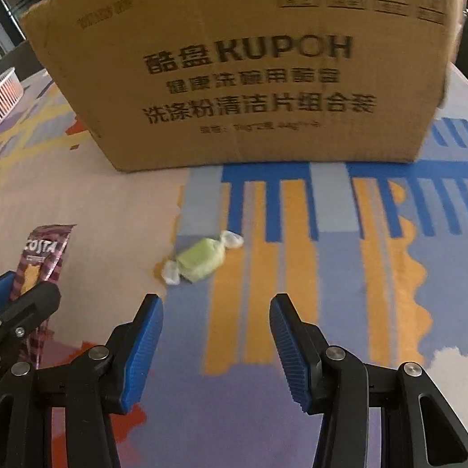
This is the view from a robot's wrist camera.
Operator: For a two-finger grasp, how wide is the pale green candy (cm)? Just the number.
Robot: 1.9
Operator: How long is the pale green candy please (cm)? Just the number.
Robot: 2.9
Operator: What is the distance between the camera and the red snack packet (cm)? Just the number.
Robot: 14.3
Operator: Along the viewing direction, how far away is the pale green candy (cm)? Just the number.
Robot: 15.2
